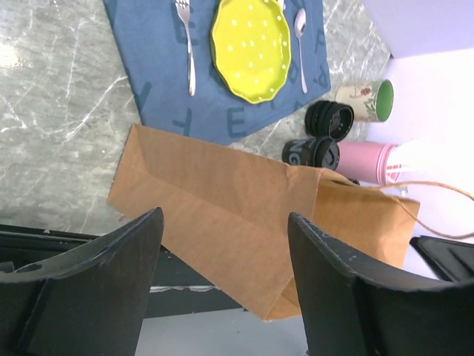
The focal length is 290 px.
To centre the blue lettered cloth located at (x=147, y=26) in the shot, which way should the camera pan, right or left? -> left
To tow the blue lettered cloth located at (x=147, y=26) toward the nearer side edge of the picture, do you pull it left? -> yes
